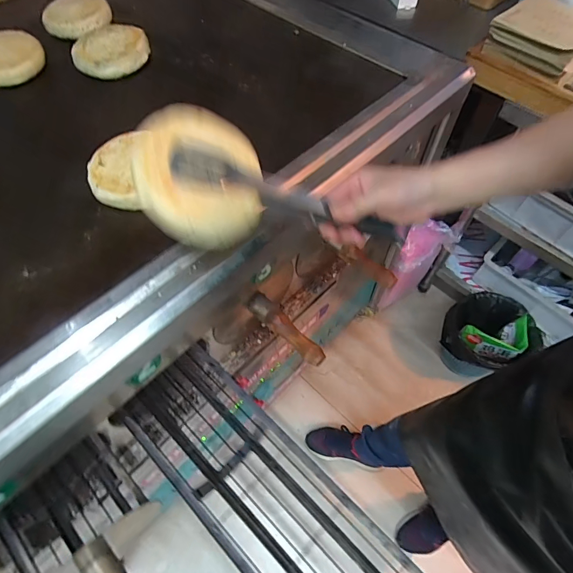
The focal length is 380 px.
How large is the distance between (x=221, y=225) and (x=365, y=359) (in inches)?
44.21

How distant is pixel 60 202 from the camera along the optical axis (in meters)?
0.49

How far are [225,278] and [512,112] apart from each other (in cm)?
74.6

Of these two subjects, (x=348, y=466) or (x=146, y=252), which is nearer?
(x=146, y=252)

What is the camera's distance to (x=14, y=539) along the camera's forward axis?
0.51 metres

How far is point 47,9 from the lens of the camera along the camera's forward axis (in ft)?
2.28

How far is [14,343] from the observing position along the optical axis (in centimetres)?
38.3

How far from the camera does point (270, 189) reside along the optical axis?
37.1cm

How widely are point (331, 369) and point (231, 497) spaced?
0.78 metres

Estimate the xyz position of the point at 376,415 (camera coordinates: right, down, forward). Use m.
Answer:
(0.296, 0.423, 1.228)

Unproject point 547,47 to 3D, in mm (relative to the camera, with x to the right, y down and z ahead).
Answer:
(518, -474, 743)

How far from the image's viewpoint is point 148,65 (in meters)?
0.66

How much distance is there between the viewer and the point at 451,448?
2.226 feet

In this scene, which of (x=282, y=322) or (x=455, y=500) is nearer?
(x=282, y=322)

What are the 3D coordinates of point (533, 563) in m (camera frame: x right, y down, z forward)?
(0.328, 0.368, 0.499)

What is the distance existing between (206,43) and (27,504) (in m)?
0.80

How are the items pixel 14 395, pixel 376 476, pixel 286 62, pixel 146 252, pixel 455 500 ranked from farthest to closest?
pixel 376 476
pixel 455 500
pixel 286 62
pixel 146 252
pixel 14 395

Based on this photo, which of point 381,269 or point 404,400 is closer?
point 381,269

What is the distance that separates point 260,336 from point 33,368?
423 mm

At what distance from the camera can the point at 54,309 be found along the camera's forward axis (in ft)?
1.32

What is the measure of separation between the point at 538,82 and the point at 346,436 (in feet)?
3.36

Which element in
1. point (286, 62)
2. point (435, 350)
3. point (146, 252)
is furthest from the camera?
point (435, 350)

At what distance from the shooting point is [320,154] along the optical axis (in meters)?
0.52
